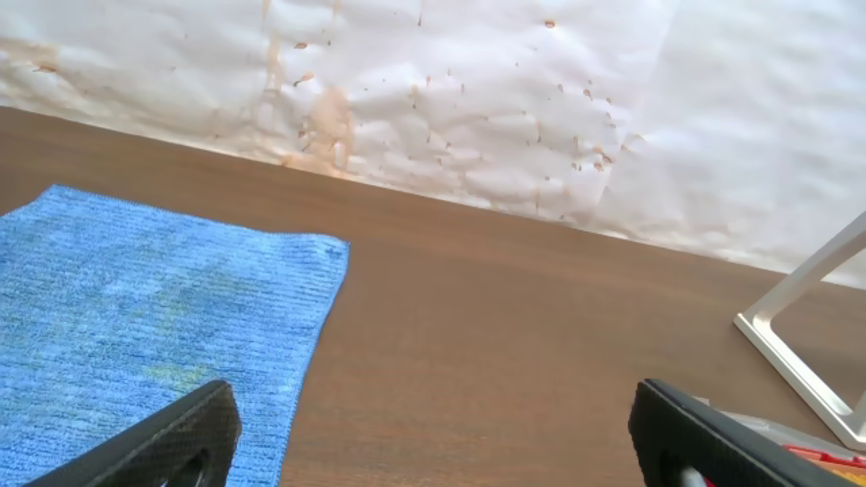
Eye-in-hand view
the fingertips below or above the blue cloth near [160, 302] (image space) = Below.
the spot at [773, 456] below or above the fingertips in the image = Below.
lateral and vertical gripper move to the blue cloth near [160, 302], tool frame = Left by 8 in / down by 4 in.
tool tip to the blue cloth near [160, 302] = 12 in.
